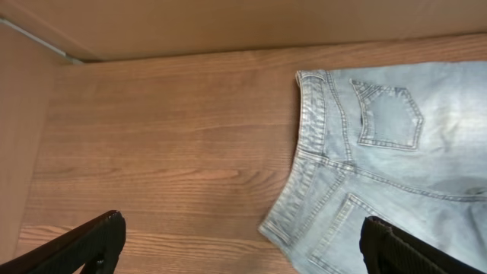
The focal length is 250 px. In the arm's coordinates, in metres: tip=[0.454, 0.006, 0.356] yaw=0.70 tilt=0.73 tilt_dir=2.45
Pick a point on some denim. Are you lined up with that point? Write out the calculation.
Denim: pixel (389, 164)
Spot straight below the gripper: (275, 208)
Gap right in the image ≈ 0.201 m
Gap up in the image ≈ 0.075 m
Image right, in the arm's axes = (cos(yaw), sin(yaw)) = (cos(0.70), sin(0.70)) = (0.765, 0.644)
Image up, in the arm's axes = (-sin(yaw), cos(yaw)) = (-0.644, 0.765)
Move = gap right × image right + gap up × image up = 0.201 × (0.765, 0.644) + 0.075 × (-0.644, 0.765) = (0.105, 0.187) m
Goal = tip + move = (0.454, 0.006) + (0.105, 0.187) = (0.559, 0.193) m
Distance to move = √(0.105² + 0.187²) = 0.214 m
Lined up (within 0.02 m)? 0.214 ≥ 0.02, so no
